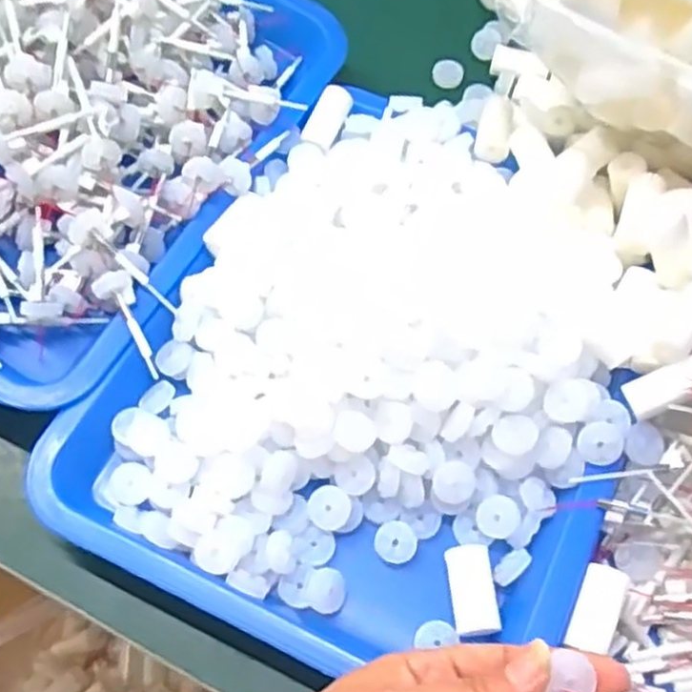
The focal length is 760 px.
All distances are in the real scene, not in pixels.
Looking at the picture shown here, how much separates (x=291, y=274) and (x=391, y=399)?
3.70 inches

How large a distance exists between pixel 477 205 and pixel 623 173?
0.262 feet

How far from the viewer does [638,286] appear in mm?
410

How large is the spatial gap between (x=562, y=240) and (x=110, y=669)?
1.731 feet

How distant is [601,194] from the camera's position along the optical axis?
17.05 inches

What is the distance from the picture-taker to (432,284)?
41.3 cm

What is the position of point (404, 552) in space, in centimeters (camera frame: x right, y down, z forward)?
(2.9, 10.2, 37.1)

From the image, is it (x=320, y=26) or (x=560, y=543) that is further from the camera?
(x=320, y=26)

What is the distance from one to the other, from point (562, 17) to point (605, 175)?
4.02 inches

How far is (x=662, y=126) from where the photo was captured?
1.309ft

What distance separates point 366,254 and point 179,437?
5.61 inches

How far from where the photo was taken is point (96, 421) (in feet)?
1.283

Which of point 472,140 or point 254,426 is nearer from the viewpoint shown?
point 254,426

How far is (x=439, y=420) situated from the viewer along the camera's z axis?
1.230ft

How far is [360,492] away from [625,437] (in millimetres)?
131

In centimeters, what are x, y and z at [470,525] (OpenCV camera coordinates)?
(6.2, 9.0, 37.7)

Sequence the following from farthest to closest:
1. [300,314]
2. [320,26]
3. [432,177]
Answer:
[320,26], [432,177], [300,314]

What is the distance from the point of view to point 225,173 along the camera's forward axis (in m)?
0.436

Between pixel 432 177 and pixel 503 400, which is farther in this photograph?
pixel 432 177

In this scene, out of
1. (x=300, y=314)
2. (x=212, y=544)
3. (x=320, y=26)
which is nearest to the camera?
(x=212, y=544)

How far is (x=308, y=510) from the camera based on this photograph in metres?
0.376

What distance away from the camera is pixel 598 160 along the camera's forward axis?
0.432 meters

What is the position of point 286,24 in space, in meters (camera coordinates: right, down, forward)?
(-0.039, -0.210, 0.518)
